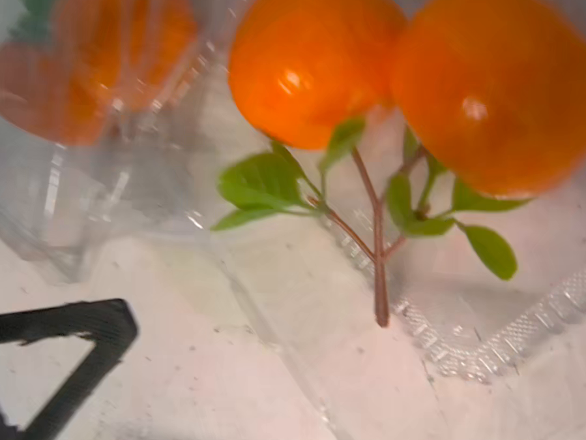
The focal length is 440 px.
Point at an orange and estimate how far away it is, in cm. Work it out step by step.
Pixel: (500, 87)
Endpoints: (417, 13), (580, 161)
Size in pixels = √((580 - 417)² + (161 - 13)²) = 220 px
Real size ≈ 5.9 cm
Distance from the camera = focal length × real size / size in pixels = 440 × 5.9 / 220 = 11.8 cm
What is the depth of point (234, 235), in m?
0.24
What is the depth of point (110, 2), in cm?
20.0
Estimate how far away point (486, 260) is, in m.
0.17
